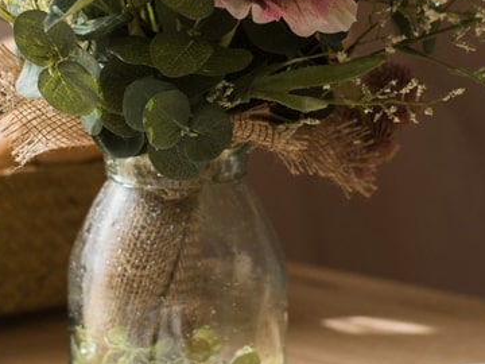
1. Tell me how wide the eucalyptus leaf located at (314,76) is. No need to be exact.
22 millimetres.
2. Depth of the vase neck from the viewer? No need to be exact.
1162 millimetres.
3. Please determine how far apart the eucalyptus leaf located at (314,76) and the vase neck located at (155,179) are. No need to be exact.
128 millimetres.
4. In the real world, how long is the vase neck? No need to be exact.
83 millimetres.
